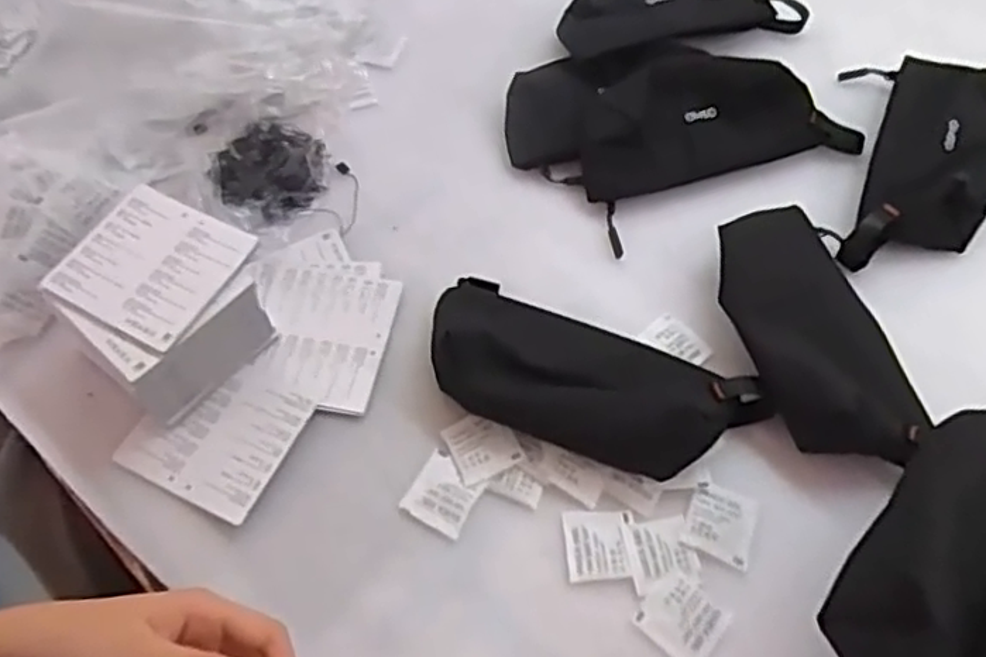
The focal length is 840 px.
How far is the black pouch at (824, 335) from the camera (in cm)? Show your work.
Edge pixels: (764, 210), (902, 466)
True size ≈ 18.8 cm
Apparent size = √((902 - 764)² + (466 - 210)²) = 291 px
Distance = focal length · true size / apparent size = 840 · 18.8 / 291 = 54.3 cm
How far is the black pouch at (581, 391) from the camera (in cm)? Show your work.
Edge pixels: (439, 297), (769, 418)
True size ≈ 21.7 cm
Apparent size = √((769 - 439)² + (418 - 297)²) = 351 px
Distance = focal length · true size / apparent size = 840 · 21.7 / 351 = 51.9 cm
